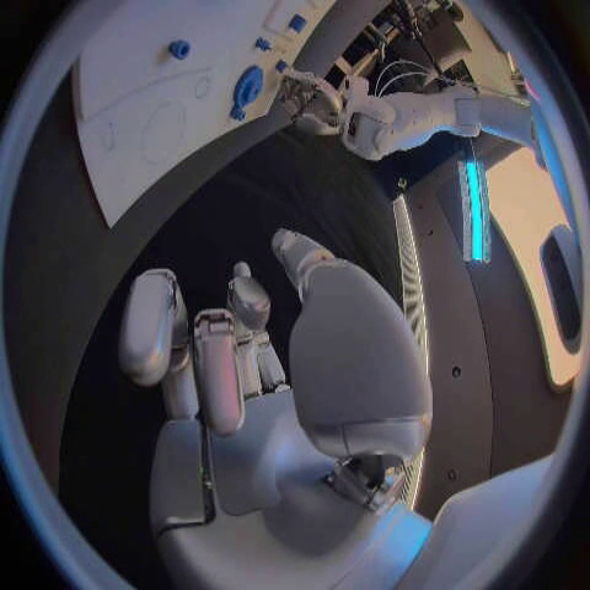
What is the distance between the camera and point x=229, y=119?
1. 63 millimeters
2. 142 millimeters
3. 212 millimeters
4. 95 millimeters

3.

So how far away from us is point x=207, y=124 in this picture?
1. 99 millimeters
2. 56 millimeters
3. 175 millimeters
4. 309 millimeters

3.

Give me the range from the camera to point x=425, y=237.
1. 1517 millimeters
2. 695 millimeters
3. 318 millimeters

1.

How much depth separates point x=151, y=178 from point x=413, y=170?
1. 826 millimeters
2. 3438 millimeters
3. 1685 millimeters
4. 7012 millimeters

3.

